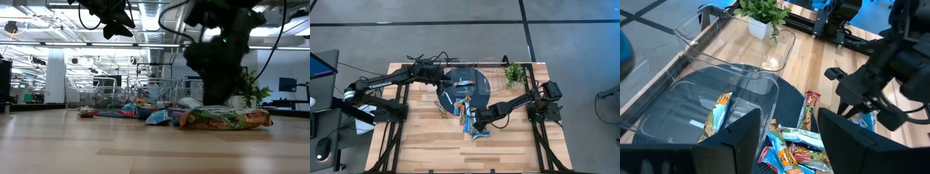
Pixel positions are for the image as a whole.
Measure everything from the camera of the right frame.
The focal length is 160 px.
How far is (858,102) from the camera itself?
293 mm

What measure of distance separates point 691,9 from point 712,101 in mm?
2063

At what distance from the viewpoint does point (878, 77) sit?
0.293m

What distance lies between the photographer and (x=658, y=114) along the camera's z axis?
0.327m

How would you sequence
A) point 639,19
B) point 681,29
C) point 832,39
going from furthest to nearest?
point 639,19 → point 832,39 → point 681,29

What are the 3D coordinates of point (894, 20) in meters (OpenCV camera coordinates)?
(0.202, -0.116, 0.264)

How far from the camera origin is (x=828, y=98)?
0.454m

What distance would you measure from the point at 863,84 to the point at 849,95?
0.036 metres

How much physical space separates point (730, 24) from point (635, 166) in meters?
0.586

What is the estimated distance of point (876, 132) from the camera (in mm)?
422

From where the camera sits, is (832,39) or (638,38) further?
(638,38)

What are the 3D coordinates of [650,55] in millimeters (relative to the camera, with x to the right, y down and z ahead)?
(-237, -63, 294)

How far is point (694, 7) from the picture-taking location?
6.394 feet

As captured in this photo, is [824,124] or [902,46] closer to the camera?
[824,124]

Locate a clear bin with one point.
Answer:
(693, 111)

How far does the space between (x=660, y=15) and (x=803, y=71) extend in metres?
2.006

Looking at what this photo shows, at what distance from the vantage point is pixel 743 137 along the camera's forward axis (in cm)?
6.9

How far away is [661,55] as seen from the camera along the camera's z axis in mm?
325
